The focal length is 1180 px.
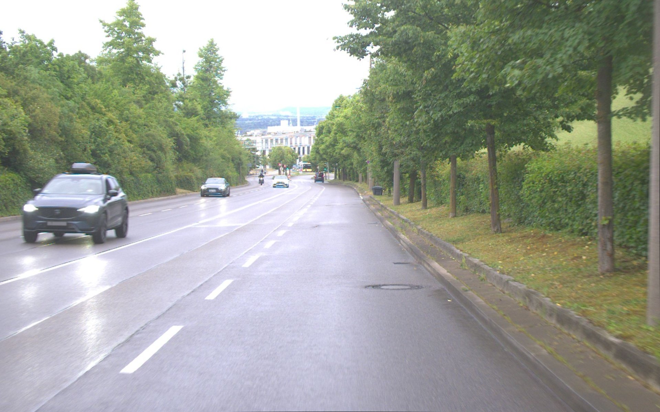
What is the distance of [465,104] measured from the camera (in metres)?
21.5

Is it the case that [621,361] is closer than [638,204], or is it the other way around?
[621,361]

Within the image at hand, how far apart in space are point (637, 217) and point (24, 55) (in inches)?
1992

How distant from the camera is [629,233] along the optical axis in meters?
15.6

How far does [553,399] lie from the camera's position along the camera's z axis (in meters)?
8.53

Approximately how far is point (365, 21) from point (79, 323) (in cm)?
1173

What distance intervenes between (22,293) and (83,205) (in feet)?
40.5

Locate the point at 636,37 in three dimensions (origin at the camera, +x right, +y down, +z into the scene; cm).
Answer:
(309, -163, 1178)

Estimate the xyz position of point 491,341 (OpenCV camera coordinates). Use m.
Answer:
(1.63, 1.39, 11.77)

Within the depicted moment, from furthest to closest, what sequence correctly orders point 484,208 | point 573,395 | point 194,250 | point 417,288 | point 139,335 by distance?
point 484,208, point 194,250, point 417,288, point 139,335, point 573,395

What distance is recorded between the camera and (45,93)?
4997cm

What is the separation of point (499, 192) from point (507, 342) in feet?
56.7

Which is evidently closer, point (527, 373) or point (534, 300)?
point (527, 373)

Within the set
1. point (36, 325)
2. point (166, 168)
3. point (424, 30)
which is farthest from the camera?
point (166, 168)

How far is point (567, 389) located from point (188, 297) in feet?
26.8

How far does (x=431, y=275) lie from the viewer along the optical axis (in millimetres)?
19867

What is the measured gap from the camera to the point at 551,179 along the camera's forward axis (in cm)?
2039

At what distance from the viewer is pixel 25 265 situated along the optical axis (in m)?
21.1

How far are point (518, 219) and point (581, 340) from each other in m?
16.1

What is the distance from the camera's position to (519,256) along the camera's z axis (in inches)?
704

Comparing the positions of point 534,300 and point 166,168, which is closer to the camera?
point 534,300

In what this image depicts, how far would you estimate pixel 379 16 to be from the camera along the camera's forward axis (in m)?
23.0

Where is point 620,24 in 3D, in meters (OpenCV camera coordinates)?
(2.96, -1.78, 11.90)
